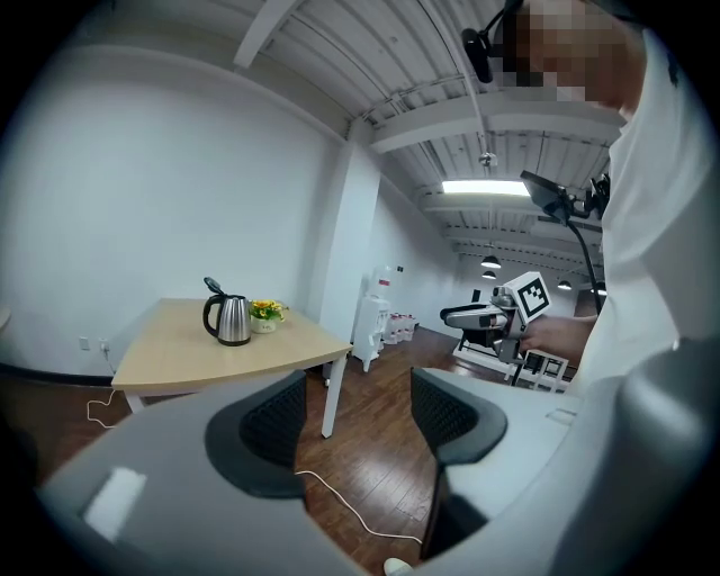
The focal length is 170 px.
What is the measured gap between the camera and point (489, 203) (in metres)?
2.374

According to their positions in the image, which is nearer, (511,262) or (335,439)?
(335,439)

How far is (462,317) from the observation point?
0.895ft

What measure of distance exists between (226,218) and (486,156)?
2.445 m

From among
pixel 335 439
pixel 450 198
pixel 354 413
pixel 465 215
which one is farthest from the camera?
pixel 465 215

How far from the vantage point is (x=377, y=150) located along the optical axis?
5.728 feet

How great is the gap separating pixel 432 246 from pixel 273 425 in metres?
4.449

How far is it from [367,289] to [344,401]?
151.6 centimetres

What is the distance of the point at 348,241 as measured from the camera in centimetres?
173.7

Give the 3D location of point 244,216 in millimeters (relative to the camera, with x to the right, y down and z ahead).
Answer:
(-942, -578, 1174)

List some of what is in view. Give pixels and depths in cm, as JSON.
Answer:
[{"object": "teapot", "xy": [228, 320], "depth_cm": 60.3}]

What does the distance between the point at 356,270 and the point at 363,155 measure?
1331 mm

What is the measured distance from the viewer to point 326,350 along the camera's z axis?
0.795m

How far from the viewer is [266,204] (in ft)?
4.186

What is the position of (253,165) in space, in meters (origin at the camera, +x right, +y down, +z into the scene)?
(-0.889, -1.016, 1.104)

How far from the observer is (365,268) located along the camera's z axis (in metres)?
2.383

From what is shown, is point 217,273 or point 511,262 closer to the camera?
point 217,273

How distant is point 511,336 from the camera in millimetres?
226
